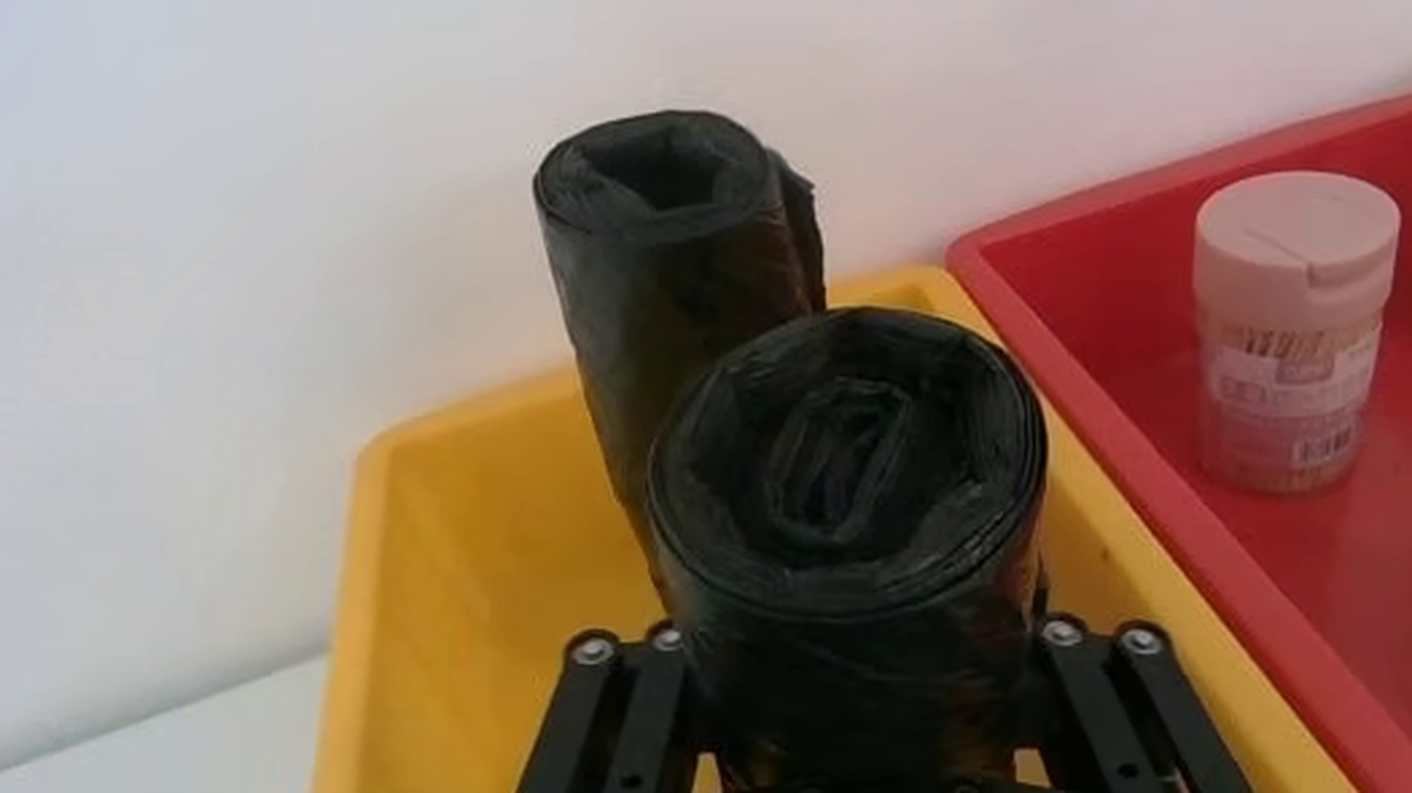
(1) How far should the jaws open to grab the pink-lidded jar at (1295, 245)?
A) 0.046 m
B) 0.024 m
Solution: A
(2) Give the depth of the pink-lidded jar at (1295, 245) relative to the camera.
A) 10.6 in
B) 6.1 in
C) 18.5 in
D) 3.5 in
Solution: A
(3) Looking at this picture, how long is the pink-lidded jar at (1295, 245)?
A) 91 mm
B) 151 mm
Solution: A
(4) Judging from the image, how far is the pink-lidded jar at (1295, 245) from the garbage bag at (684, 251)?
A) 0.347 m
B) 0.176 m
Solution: B
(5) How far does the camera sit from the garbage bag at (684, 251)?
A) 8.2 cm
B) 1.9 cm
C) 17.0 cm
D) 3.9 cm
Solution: C
